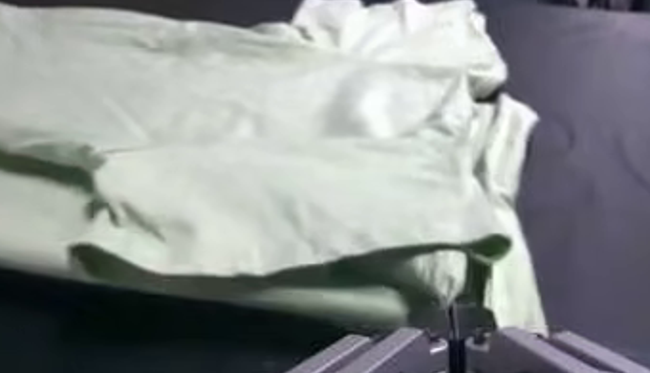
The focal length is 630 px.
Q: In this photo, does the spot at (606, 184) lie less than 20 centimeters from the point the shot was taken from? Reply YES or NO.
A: NO
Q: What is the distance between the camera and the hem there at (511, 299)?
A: around 25.0 centimeters
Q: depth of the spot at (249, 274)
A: around 25.0 centimeters
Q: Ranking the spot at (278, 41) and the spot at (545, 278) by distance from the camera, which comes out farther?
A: the spot at (278, 41)
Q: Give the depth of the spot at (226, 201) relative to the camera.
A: around 27.8 centimeters
